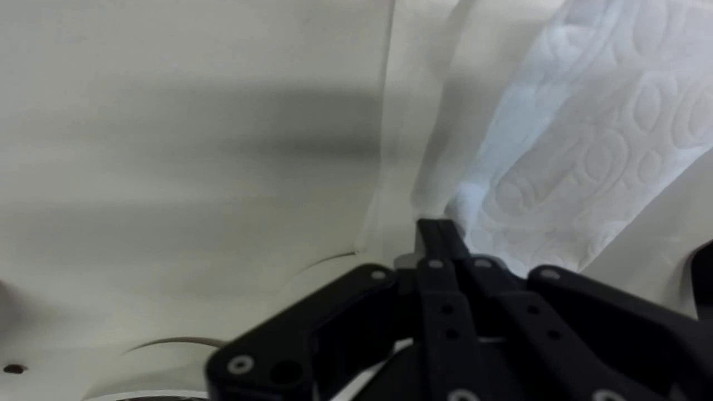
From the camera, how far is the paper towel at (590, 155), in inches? 8.0 in
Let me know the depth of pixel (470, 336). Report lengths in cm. 8.8 cm
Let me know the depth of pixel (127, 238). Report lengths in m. 0.229 m
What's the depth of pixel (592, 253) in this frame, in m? 0.243 m
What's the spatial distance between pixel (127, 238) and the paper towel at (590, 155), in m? 0.250 m
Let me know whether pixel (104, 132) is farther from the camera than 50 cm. no
